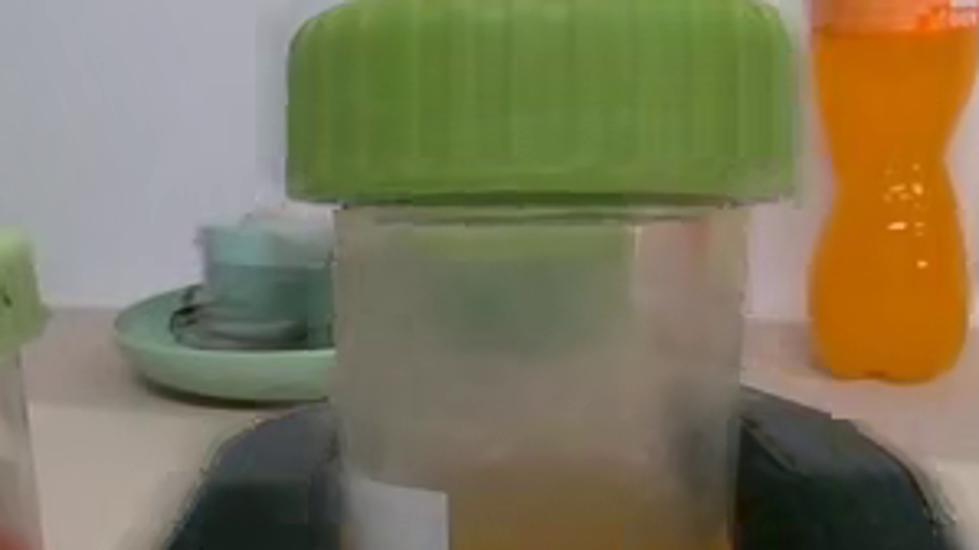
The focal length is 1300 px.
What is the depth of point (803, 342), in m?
0.571
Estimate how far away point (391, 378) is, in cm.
8.1
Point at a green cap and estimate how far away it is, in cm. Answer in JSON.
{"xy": [502, 90], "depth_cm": 7.3}
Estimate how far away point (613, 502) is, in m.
0.080
